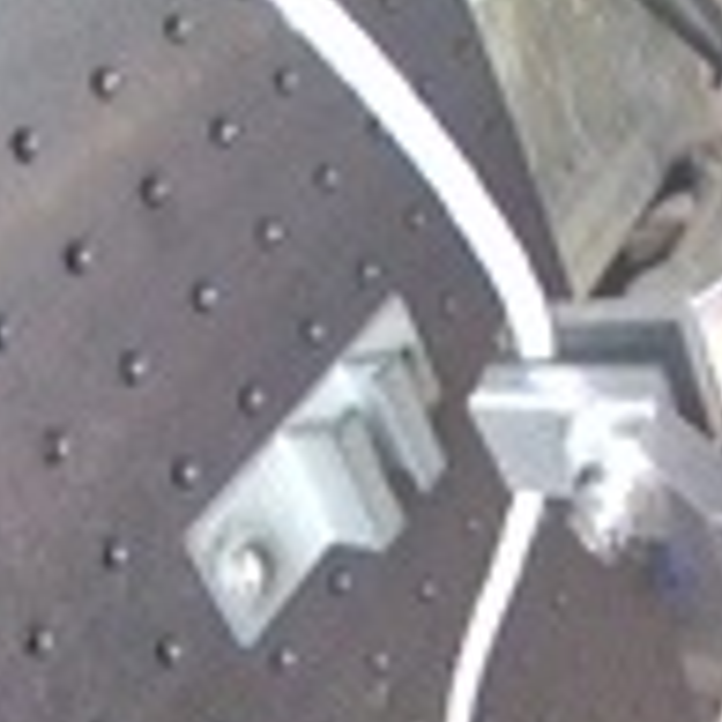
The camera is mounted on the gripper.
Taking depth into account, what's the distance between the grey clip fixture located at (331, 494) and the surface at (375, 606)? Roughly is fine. around 4 centimeters
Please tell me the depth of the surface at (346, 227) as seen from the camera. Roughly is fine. around 23 centimeters
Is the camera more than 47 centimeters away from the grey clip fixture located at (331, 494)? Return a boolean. false
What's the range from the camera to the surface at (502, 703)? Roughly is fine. around 27 centimeters
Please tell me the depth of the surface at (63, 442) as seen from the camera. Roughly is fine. around 18 centimeters
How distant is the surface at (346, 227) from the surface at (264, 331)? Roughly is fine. around 4 centimeters
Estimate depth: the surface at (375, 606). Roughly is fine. around 24 centimeters
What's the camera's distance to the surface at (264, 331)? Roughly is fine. around 21 centimeters
